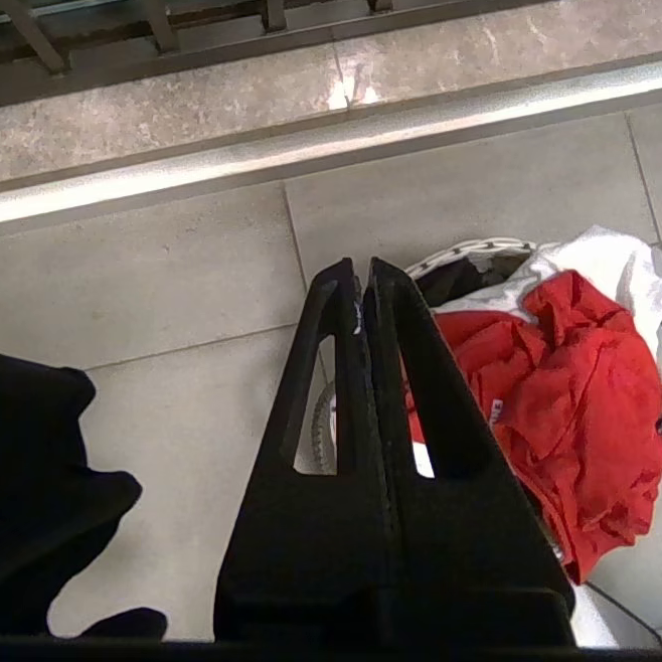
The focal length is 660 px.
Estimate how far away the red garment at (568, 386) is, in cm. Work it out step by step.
Actual span ≈ 28.6 cm
Endpoints: (524, 299), (643, 533)
Apparent span = √((643 − 524)² + (533 − 299)²) = 263 px
Distance = focal length × actual span ÷ apparent span = 660 × 28.6 ÷ 263 = 71.8 cm
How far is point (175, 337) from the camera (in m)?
1.076
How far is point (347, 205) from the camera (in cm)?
110.2
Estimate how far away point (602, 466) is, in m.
0.679
